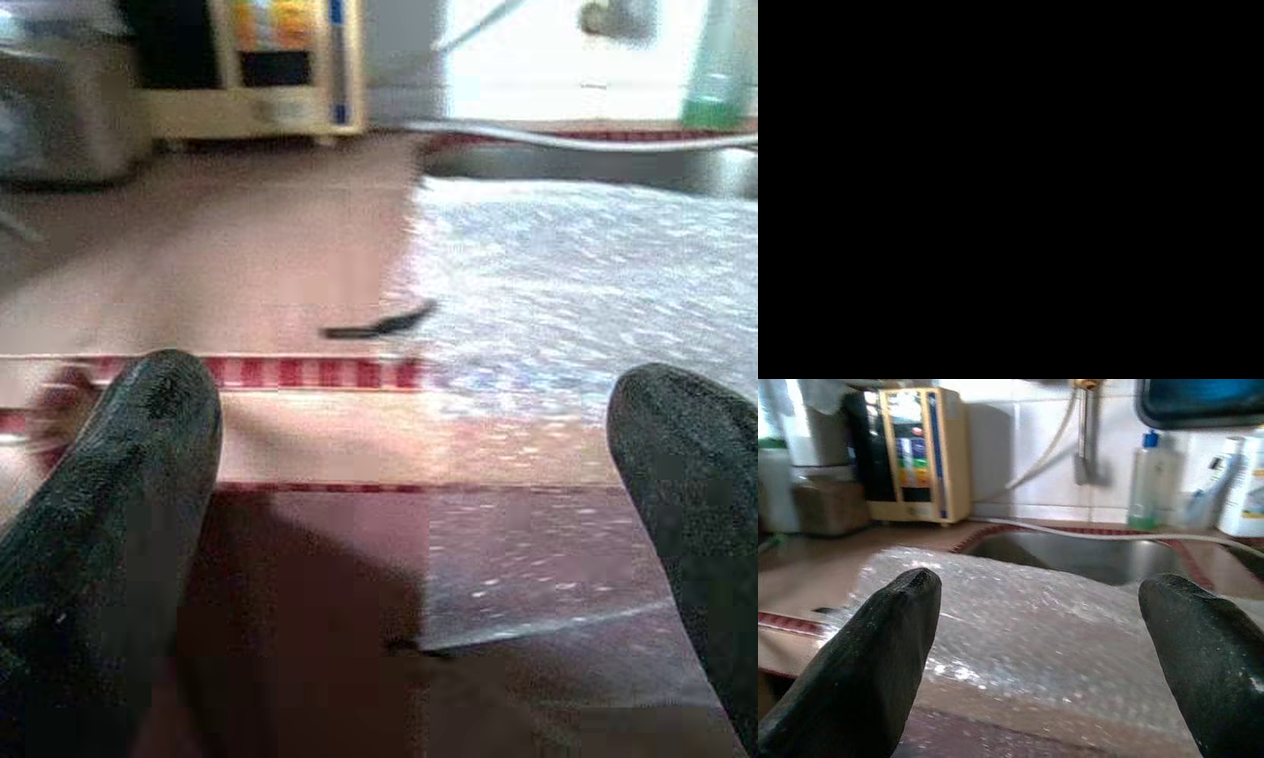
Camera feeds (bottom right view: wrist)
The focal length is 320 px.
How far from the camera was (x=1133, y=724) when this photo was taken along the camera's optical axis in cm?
23.7

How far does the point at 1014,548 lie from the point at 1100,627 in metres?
0.477

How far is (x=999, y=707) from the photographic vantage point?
0.270 m

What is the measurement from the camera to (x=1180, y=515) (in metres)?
0.666

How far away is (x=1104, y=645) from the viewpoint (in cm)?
28.5

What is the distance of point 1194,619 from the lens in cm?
7.4

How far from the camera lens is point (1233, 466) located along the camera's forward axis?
1.960 feet

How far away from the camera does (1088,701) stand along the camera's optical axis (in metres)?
0.246

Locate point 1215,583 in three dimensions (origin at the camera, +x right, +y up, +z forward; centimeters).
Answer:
(30.2, -2.8, 45.7)

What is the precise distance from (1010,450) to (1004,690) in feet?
2.121

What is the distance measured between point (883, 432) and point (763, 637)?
0.469 meters

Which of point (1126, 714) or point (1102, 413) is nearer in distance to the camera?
point (1126, 714)

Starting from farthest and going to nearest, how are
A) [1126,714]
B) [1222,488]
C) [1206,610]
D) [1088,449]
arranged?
[1088,449], [1222,488], [1126,714], [1206,610]

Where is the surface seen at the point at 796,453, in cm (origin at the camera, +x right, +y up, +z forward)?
(-43.2, 22.5, 63.8)

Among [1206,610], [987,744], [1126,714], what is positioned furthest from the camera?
[987,744]

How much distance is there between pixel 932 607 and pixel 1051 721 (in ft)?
0.702

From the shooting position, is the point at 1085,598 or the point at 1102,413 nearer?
the point at 1085,598

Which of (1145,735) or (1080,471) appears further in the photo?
(1080,471)

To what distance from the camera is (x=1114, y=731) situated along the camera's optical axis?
0.246 meters

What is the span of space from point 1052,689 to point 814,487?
62.3 cm

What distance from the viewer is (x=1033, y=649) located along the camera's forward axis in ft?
0.950

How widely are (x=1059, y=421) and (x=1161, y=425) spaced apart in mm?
219

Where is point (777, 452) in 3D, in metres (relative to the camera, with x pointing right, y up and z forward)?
(-0.483, 0.232, 0.655)
